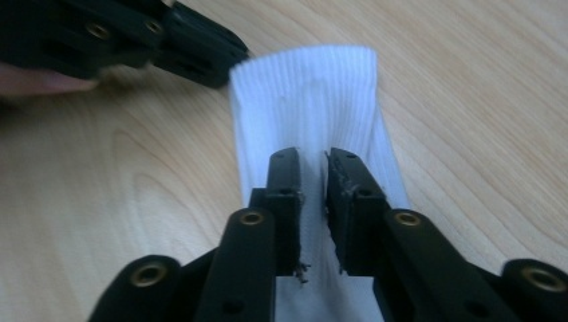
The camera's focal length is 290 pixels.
Is it point 52,148 or point 287,211 that's farther from the camera?
(a) point 287,211
(b) point 52,148
Answer: (b) point 52,148
Q: distance between point 52,148 and point 287,211?
(a) 0.089 m
(b) 0.143 m
(c) 0.369 m
(d) 0.230 m
Answer: (b) 0.143 m
Is point 358,251 more distant from the camera than 0.2 m?
(a) Yes
(b) No
Answer: (b) No
please estimate depth for point 178,133
(a) 0.148 m
(b) 0.074 m
Answer: (a) 0.148 m
Give me the range from the camera to point 220,90.
(a) 0.155 m
(b) 0.280 m
(c) 0.504 m
Answer: (a) 0.155 m
